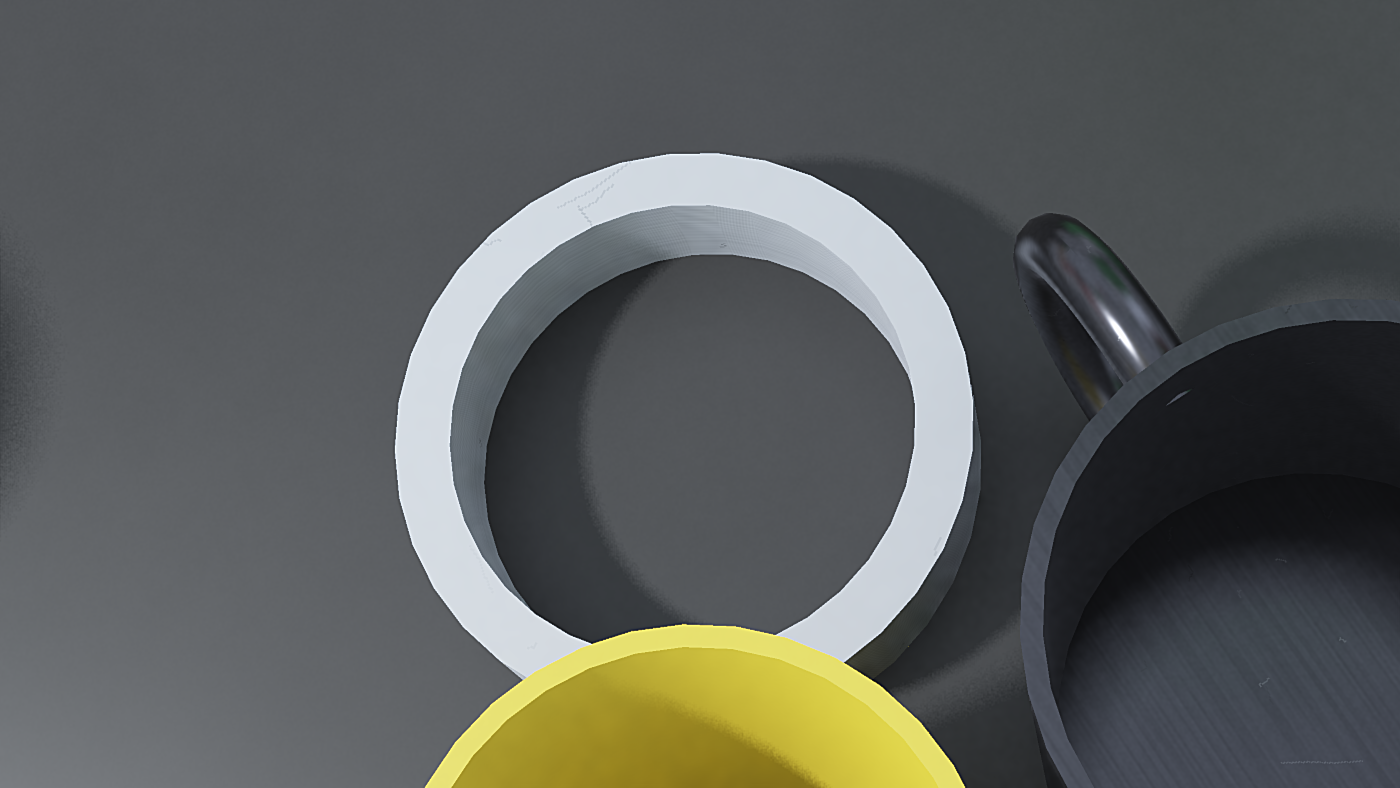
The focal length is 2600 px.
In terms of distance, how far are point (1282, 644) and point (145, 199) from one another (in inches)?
8.49

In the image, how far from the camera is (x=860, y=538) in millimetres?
433

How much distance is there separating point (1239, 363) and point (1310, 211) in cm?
8.9

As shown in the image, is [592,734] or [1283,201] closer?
[592,734]

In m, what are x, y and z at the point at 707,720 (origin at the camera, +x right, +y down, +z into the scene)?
(0.001, 0.046, 0.369)

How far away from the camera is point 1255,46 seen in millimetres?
447

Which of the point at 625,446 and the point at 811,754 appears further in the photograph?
the point at 625,446

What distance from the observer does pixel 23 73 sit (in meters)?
0.483

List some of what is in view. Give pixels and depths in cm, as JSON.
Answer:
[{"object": "mug", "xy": [1213, 538], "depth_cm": 41.9}]

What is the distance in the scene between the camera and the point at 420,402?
426 mm

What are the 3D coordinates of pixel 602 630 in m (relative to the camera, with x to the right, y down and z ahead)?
(-0.016, 0.040, 0.435)

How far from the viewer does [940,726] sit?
0.421 metres

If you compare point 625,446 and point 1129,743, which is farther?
point 625,446

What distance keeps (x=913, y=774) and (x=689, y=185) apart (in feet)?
0.411

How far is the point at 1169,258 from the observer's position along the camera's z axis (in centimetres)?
43.8

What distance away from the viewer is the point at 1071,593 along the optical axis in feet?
1.285

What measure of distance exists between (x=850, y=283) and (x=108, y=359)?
135 millimetres

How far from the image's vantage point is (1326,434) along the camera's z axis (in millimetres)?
398
